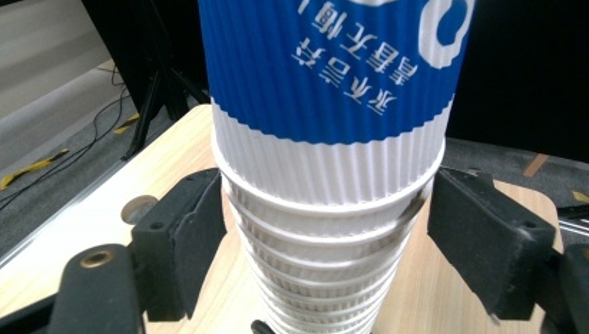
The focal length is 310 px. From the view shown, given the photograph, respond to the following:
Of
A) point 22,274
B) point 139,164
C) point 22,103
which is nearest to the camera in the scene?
point 22,274

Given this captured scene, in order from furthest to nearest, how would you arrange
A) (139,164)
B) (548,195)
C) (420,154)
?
(548,195)
(139,164)
(420,154)

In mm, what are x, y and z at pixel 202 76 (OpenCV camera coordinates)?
(-461, -453, 1564)

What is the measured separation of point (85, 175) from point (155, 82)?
52.1cm

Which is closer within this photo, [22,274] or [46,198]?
[22,274]

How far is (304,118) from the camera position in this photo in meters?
0.06

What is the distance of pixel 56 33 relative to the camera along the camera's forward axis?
1.38 m

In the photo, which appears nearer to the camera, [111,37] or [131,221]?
[131,221]

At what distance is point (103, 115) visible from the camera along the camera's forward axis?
1715 mm

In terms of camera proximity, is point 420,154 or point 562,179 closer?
point 420,154

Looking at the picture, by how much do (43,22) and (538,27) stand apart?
188.1 cm

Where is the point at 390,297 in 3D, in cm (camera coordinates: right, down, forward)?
(10.3, 14.0, 33.2)

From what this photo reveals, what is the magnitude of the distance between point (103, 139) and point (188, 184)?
1.76m

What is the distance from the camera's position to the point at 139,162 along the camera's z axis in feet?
1.59

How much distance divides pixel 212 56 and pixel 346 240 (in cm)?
5.4

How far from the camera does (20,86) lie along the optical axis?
1.35 m

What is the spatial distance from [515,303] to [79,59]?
189.1 centimetres

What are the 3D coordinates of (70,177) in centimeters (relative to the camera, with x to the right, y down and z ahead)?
(-99.5, 4.5, 138.0)

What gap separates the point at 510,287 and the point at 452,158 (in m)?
1.50

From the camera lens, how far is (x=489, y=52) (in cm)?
106.1

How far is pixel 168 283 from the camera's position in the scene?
0.221 ft

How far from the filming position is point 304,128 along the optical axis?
0.06 m

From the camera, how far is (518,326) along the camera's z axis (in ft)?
1.02
